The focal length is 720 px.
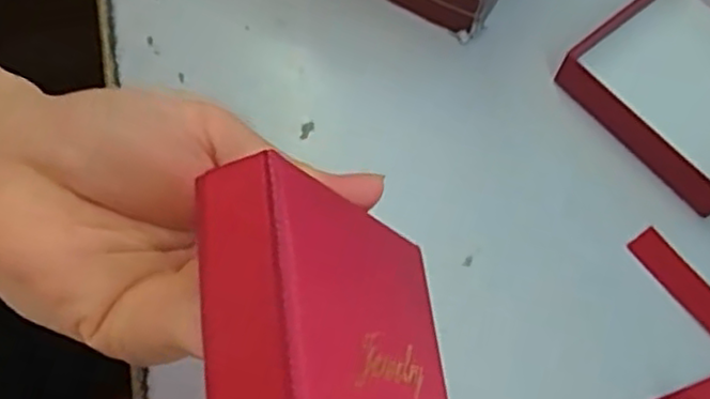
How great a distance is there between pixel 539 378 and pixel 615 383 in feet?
0.097

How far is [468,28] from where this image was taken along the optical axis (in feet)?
1.092

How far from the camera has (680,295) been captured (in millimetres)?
294

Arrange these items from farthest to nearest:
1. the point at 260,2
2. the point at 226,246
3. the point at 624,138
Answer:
the point at 260,2, the point at 624,138, the point at 226,246

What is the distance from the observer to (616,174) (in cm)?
31.4

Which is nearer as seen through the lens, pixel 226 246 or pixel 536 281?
pixel 226 246

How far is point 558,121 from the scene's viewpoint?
32.5 centimetres

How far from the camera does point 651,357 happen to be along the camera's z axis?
28.4 centimetres

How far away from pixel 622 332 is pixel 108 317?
0.670 ft

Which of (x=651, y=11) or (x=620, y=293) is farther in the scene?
(x=651, y=11)

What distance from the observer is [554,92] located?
33.0cm

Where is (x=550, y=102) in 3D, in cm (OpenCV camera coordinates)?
(8.8, -4.4, 32.8)

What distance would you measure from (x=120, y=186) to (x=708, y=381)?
232mm

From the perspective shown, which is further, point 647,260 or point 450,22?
point 450,22

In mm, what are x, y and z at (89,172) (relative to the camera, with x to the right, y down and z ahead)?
(-66, -7, 181)

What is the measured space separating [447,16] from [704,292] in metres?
0.163

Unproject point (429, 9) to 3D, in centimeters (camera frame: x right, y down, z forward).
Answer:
(3.4, -8.8, 33.7)

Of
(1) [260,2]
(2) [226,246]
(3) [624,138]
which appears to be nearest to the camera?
(2) [226,246]

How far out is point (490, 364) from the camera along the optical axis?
0.283m

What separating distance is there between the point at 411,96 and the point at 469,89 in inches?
1.07

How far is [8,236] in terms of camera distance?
6.87 inches

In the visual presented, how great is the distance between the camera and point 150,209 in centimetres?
18.8

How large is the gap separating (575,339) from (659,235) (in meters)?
0.059
